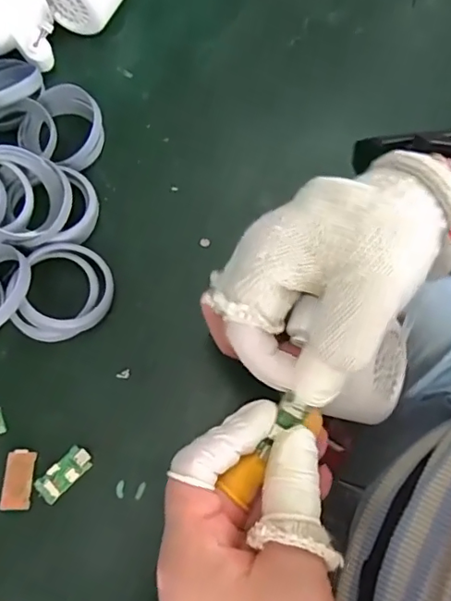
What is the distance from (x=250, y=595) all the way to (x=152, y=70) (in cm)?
36.7

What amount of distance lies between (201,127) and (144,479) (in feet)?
0.812

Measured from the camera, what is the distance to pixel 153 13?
436 millimetres

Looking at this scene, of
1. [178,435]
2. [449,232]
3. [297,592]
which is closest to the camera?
[297,592]

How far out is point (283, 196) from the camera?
366 millimetres

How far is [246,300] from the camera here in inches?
9.46

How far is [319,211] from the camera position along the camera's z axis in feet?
0.804

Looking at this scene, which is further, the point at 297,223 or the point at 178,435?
the point at 178,435

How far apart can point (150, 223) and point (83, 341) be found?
0.302ft

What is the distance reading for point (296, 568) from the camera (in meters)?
0.203

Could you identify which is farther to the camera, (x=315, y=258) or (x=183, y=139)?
(x=183, y=139)

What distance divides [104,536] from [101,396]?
78mm

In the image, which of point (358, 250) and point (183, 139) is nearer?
point (358, 250)

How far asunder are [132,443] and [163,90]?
0.262 m

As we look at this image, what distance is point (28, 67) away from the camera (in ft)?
1.309

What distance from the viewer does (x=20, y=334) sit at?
344mm

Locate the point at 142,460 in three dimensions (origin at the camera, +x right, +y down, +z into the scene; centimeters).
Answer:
(-4.8, 9.3, 31.8)

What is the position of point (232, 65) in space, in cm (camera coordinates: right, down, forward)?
(0.5, -18.4, 42.0)

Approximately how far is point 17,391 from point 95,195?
138 mm

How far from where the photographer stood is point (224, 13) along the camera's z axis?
431mm

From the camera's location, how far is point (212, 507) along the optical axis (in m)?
0.222

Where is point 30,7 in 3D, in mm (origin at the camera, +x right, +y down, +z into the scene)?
(-144, -215, 395)

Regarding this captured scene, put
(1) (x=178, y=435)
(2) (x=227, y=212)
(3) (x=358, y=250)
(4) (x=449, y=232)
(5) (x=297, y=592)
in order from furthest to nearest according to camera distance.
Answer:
(2) (x=227, y=212), (1) (x=178, y=435), (4) (x=449, y=232), (3) (x=358, y=250), (5) (x=297, y=592)
